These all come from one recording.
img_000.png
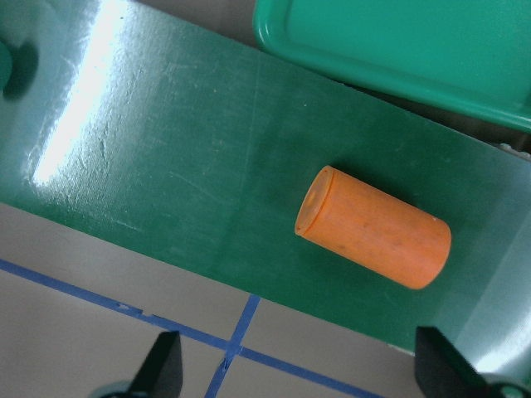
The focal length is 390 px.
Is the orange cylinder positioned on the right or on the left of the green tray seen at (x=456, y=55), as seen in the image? Left.
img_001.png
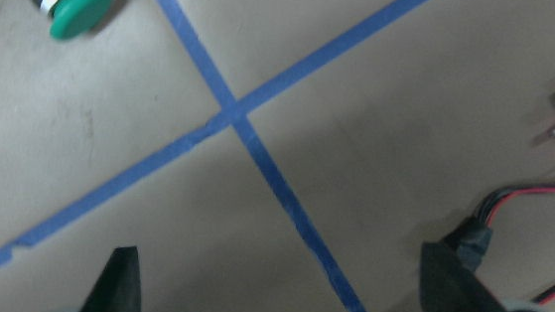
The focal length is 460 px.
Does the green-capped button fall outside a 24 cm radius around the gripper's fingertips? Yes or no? No.
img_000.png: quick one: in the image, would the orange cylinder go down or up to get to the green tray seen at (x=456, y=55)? Up.
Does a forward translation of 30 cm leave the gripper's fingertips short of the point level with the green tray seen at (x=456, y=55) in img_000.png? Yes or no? No.
